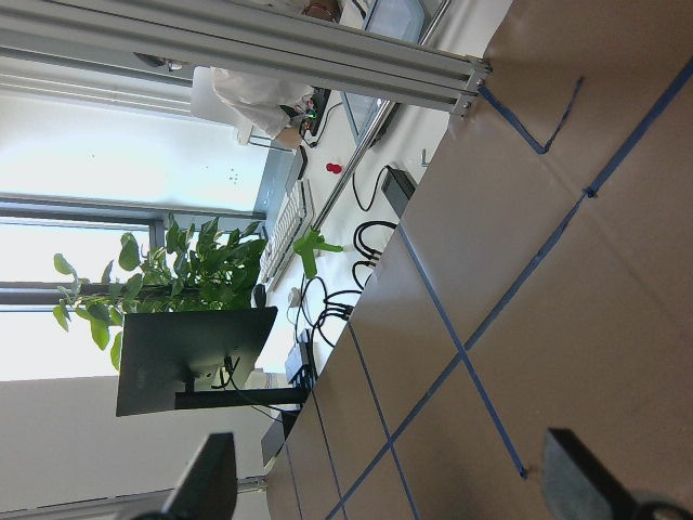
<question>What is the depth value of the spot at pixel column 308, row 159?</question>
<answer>136.8 centimeters.</answer>
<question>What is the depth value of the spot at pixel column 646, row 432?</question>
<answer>41.1 centimeters.</answer>
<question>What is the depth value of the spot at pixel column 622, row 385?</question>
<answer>43.2 centimeters.</answer>
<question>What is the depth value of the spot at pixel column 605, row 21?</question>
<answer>45.8 centimeters.</answer>
